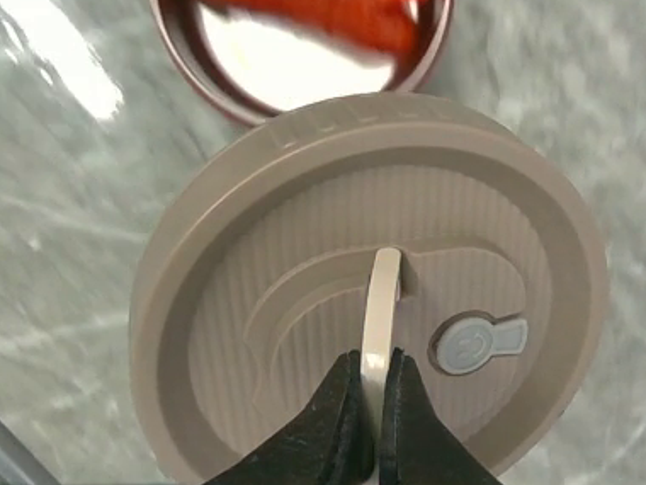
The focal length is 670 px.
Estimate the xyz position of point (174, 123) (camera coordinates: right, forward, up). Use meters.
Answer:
(-0.066, 0.316, 0.053)

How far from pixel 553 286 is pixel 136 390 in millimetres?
100

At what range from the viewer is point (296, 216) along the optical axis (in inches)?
5.48

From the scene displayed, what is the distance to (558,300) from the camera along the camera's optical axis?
162mm

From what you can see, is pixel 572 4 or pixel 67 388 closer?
pixel 572 4

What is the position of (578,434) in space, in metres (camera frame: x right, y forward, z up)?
(0.138, 0.343, -0.104)

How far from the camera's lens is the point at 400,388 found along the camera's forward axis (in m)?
0.12

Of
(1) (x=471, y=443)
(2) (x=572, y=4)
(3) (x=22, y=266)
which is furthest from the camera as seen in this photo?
(3) (x=22, y=266)

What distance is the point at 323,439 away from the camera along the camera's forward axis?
92 millimetres

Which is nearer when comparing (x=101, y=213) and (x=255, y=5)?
(x=255, y=5)

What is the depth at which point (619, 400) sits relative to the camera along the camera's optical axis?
0.34 meters

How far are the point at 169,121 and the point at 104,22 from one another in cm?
4.9

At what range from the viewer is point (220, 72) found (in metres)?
0.30

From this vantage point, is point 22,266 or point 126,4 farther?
point 22,266

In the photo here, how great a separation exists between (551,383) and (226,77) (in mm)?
199

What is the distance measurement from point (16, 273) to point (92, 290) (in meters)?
0.04

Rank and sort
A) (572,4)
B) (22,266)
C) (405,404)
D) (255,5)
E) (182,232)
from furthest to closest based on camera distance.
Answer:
(22,266), (572,4), (255,5), (182,232), (405,404)

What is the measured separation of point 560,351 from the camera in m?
0.17

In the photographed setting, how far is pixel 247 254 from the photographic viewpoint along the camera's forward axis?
0.14 metres

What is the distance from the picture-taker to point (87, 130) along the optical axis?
0.32m

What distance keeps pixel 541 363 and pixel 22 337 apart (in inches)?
10.32

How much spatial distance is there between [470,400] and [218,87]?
17.5cm

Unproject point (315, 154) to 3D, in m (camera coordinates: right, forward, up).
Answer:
(-0.001, 0.128, 0.016)
